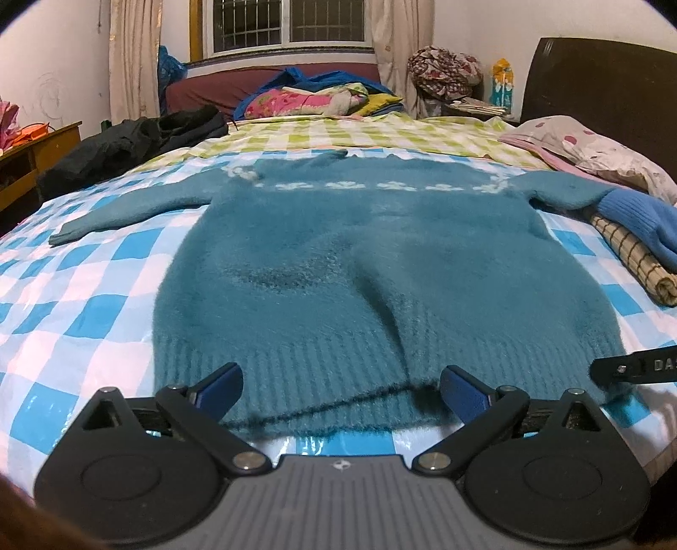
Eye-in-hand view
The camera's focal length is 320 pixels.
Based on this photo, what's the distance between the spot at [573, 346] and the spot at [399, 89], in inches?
88.1 in
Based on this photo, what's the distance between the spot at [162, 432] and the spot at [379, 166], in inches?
21.1 in
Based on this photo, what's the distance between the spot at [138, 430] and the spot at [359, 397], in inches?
5.2 in
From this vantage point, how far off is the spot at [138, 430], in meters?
0.061 m
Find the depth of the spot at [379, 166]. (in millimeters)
528 mm
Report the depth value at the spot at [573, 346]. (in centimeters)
20.1 cm
